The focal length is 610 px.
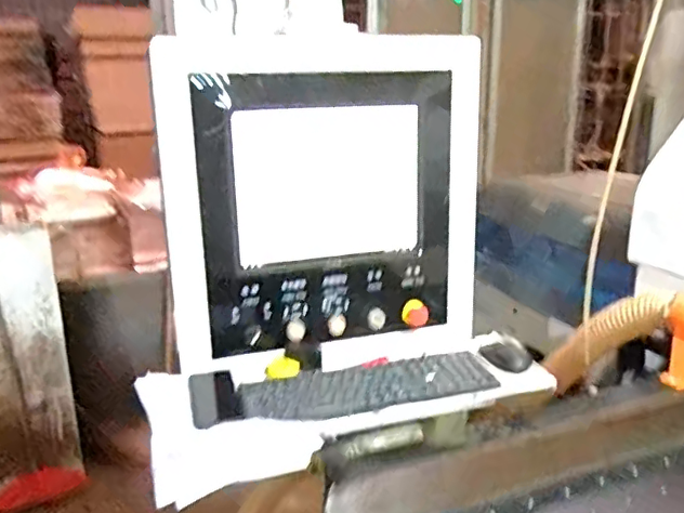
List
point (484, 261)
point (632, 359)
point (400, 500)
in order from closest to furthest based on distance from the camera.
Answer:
point (400, 500) → point (632, 359) → point (484, 261)

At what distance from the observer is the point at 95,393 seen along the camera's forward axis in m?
2.44

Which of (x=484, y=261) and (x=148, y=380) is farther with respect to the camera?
(x=484, y=261)

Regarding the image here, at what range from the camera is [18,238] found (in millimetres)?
2396

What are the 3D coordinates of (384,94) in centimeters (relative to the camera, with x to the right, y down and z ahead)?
(7.8, -29.4, 111.5)

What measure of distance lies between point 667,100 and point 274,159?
2.12 metres

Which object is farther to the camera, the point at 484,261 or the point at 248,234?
the point at 484,261

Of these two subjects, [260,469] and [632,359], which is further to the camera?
[632,359]

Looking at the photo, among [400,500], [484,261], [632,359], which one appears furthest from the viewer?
[484,261]

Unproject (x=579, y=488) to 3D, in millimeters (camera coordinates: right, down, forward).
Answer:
(394, 385, 1017)

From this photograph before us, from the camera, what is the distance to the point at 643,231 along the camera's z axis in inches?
53.37

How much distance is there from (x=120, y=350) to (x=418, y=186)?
1.78 metres

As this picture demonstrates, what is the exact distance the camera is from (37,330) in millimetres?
2279

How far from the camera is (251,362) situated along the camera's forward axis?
3.652ft

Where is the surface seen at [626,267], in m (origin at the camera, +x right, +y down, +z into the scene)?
(0.650, 0.026, 1.404)

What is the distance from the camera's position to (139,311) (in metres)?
2.57

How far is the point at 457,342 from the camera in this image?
1.22 metres

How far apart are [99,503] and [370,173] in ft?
6.20

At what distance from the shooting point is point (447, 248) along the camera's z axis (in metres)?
1.20

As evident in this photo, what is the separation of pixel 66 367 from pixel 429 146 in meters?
1.89

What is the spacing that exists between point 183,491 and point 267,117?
0.60 m

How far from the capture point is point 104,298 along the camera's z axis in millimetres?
2586

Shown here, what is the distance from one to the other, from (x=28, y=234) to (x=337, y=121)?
1824 millimetres
